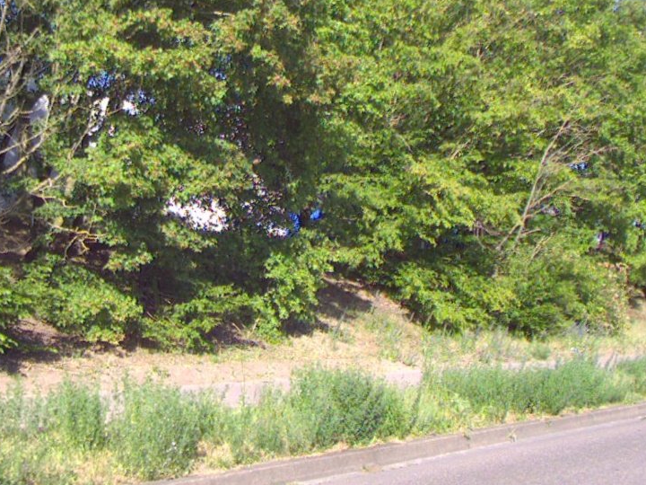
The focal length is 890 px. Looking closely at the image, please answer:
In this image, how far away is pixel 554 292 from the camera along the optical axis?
78.5ft

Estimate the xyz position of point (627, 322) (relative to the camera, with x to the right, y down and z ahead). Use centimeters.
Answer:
(840, 227, 2817)

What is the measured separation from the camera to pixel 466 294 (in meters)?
23.1

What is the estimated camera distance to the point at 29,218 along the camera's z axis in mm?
14139

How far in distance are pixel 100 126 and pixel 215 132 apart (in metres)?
3.21

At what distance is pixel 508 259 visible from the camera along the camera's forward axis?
24597mm

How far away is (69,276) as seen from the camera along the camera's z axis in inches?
529

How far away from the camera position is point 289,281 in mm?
16121

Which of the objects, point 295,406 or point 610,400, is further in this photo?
point 610,400

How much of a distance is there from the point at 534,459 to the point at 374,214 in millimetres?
12092

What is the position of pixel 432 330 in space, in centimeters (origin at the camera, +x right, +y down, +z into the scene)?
(230, 187, 2066)

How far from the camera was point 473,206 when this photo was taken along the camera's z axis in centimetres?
2210

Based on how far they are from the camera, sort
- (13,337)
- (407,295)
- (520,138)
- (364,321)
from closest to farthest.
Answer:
(13,337)
(364,321)
(407,295)
(520,138)

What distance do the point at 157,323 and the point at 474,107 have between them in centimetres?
1189

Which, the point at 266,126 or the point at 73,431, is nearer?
the point at 73,431

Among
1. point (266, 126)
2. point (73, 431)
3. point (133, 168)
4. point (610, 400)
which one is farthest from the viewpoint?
point (266, 126)

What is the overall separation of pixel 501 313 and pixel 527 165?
13.1 feet

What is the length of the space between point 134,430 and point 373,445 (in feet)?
8.22

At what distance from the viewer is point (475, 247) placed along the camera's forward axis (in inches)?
1034

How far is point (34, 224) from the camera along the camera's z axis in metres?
14.1

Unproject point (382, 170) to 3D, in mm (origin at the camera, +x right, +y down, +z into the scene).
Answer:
(1429, -1785, 24181)

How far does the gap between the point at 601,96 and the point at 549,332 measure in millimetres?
6796

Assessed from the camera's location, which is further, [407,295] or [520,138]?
[520,138]
